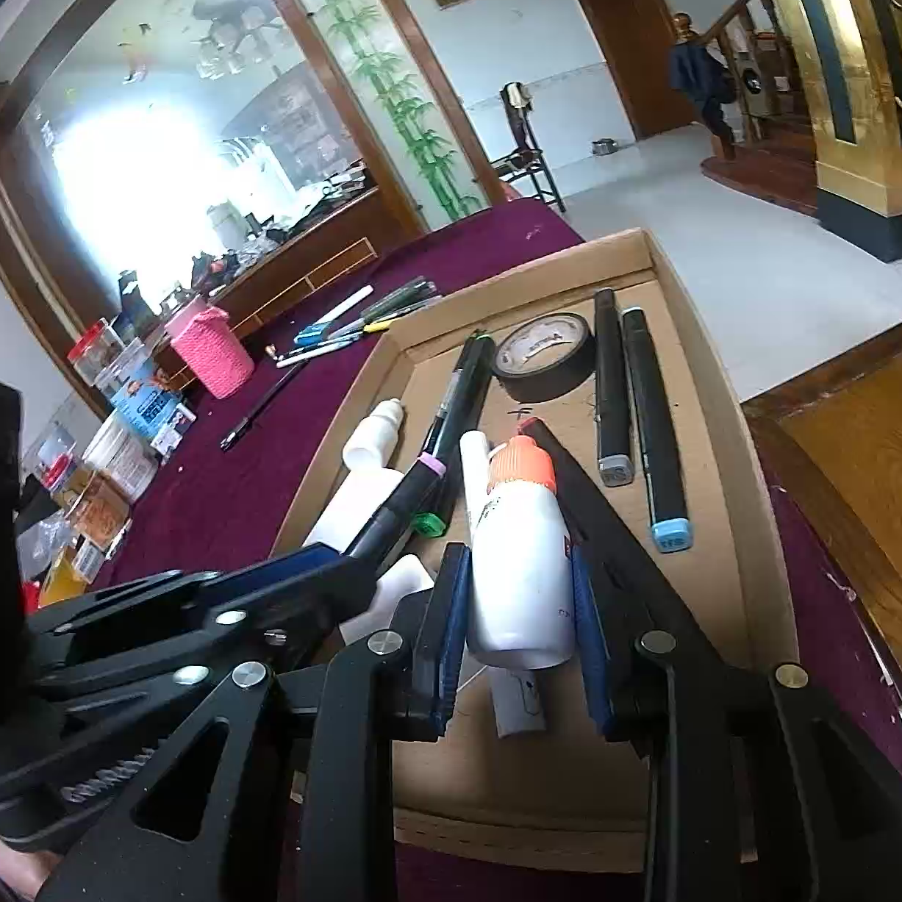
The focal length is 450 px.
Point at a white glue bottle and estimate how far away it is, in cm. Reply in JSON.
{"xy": [520, 608], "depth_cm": 10.0}
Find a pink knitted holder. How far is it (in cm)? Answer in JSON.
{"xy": [210, 349], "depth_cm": 50.2}
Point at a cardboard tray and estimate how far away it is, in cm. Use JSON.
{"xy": [557, 797], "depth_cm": 10.5}
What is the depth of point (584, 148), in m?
3.792
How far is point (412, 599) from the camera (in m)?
0.097
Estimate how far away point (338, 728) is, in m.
0.056
